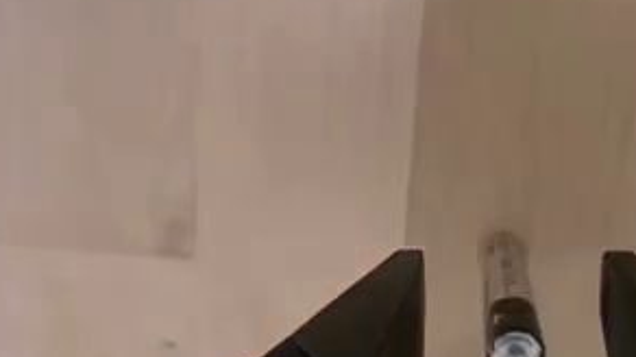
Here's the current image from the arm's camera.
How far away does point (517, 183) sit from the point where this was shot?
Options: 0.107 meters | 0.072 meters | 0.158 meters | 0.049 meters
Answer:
0.158 meters
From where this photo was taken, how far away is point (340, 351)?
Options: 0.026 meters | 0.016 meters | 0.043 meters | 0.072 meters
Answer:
0.072 meters
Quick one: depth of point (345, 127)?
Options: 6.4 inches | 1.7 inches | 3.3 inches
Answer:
6.4 inches
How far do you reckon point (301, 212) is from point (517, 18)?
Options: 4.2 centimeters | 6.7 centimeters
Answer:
6.7 centimeters
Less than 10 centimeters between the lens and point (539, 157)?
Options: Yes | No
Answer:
No
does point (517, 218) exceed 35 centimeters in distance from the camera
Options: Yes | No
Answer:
No
